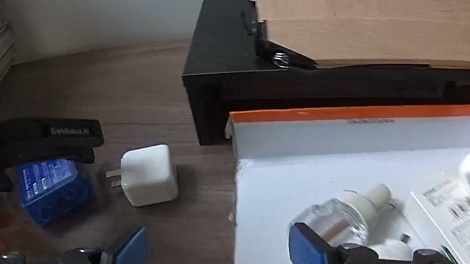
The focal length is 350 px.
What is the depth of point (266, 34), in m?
0.238
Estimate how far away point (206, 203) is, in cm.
26.9
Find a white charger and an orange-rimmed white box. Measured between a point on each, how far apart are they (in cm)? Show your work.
White charger: at (147, 175), depth ≈ 26.1 cm
Orange-rimmed white box: at (297, 158), depth ≈ 28.2 cm
Gap in the image plane ≈ 11.8 cm
Depth gap = 28.2 - 26.1 = 2.1 cm
Straight-line distance = √(gap in the image plane² + depth gap²) = √(11.8² + 2.1²) = 12.0 cm
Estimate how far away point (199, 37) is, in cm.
30.2
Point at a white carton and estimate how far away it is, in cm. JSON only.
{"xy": [439, 211], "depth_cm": 20.0}
